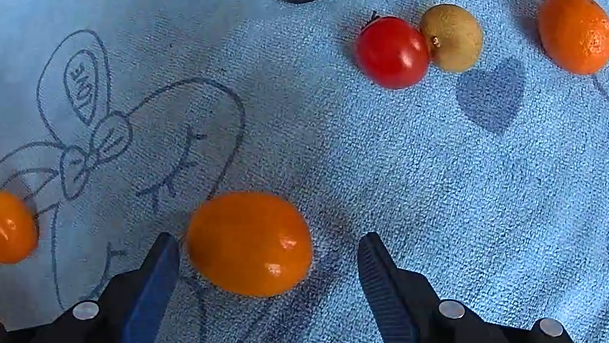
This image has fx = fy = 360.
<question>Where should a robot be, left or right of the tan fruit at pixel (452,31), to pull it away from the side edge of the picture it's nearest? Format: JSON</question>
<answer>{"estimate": "left"}</answer>
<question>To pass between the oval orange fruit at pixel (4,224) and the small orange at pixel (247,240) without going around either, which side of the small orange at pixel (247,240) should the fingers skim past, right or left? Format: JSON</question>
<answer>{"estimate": "left"}</answer>
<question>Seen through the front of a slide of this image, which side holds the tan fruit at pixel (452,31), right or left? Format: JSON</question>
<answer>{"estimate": "right"}</answer>
